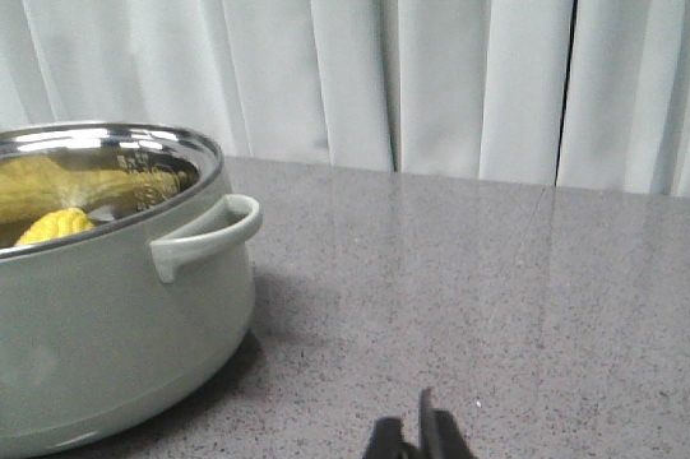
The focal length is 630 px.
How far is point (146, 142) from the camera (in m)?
0.473
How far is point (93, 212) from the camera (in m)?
0.498
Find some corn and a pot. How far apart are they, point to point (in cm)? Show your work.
Corn: at (66, 222), depth ≈ 43.3 cm
Pot: at (125, 311), depth ≈ 33.1 cm
Difference across the image ≈ 10.2 cm
Depth difference = 43.3 - 33.1 = 10.2 cm
Total distance = √(difference across the image² + depth difference²) = √(10.2² + 10.2²) = 14.4 cm
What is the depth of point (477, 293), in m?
0.522
